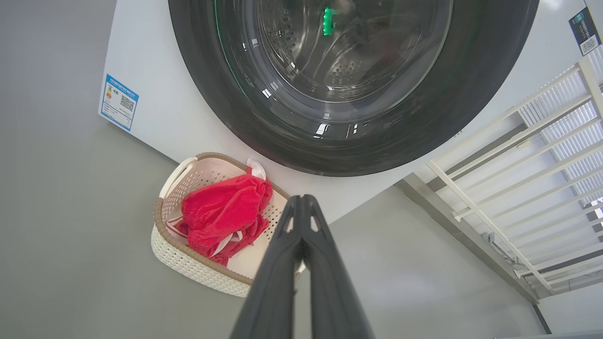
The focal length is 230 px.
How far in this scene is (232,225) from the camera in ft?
1.26

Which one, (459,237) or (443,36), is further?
(459,237)

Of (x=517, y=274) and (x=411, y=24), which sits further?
(x=517, y=274)

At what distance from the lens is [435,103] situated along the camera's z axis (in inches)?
13.86

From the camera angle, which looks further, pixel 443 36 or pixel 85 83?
pixel 85 83

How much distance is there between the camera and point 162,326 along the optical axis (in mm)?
367

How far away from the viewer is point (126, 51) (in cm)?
39.3

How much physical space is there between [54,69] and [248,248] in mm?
623

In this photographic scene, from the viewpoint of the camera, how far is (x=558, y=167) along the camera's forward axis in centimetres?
141.2

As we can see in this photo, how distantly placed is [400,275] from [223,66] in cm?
96.6

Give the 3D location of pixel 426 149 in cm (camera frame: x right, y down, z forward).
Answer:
(21.2, -2.5, 39.1)

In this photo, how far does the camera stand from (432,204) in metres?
1.54

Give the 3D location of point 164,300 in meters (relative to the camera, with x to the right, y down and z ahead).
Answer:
(-0.242, 0.238, 0.392)

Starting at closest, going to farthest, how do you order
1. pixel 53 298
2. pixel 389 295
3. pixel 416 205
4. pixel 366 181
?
pixel 53 298
pixel 366 181
pixel 389 295
pixel 416 205

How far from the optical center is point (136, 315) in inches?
14.01

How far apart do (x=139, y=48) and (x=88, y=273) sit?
38.4 cm

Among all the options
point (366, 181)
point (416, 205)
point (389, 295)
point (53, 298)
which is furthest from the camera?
point (416, 205)

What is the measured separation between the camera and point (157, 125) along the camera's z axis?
0.49 meters

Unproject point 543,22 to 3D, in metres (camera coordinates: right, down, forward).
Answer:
(0.335, -0.198, 0.295)

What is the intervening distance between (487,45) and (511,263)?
8.234ft

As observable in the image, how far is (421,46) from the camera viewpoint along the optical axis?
34.0cm

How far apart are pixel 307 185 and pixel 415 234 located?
3.184 ft

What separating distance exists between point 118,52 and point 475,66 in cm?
58.2
